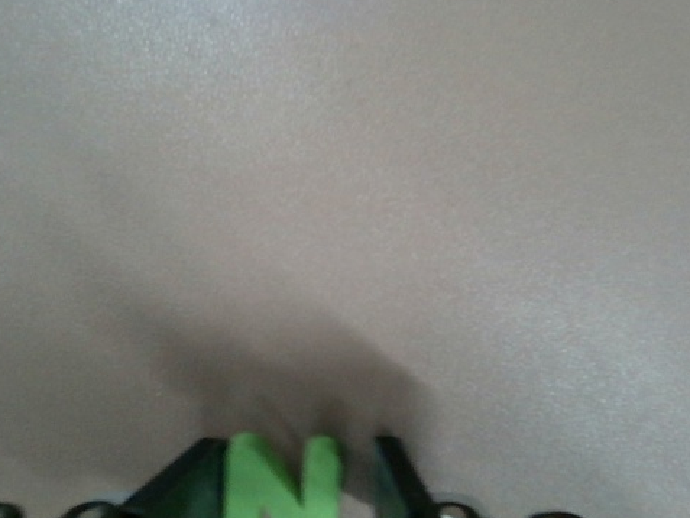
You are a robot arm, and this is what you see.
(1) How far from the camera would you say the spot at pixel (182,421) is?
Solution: It's about 6 in away.
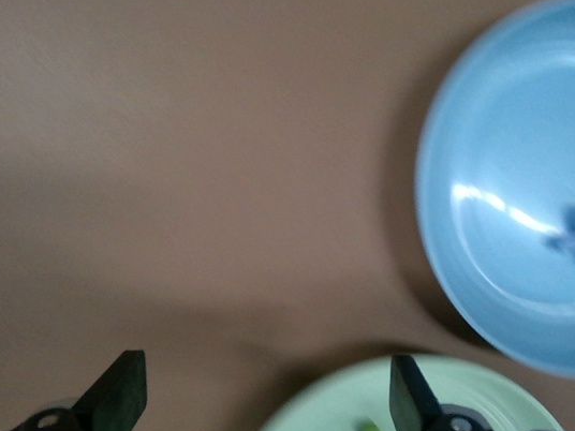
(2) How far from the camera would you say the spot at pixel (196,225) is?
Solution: It's about 9 in away.
